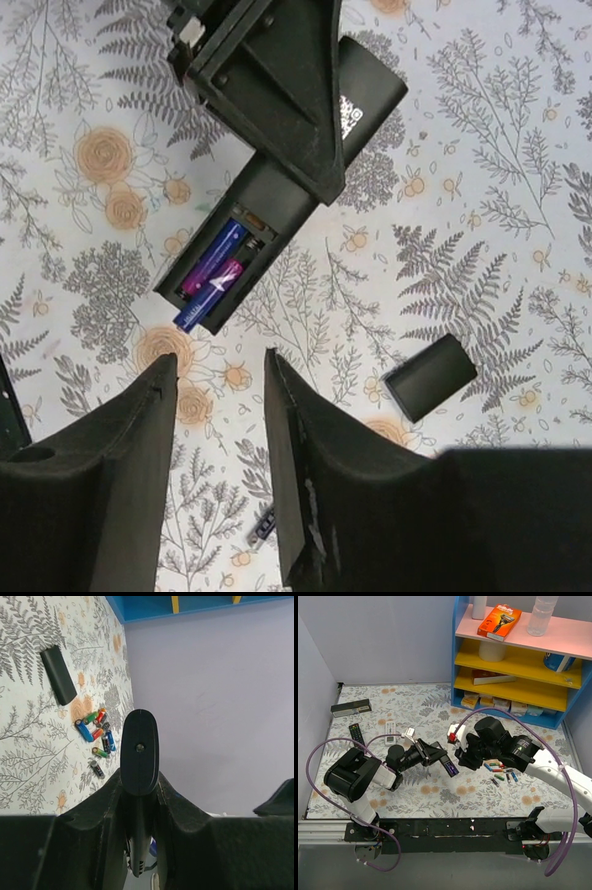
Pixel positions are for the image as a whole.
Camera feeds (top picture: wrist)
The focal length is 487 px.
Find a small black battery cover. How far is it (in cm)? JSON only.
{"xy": [431, 376], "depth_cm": 35.1}
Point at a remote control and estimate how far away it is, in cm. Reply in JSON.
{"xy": [267, 197], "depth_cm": 22.8}
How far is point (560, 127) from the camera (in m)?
0.361
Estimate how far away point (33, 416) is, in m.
0.341
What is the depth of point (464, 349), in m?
0.359
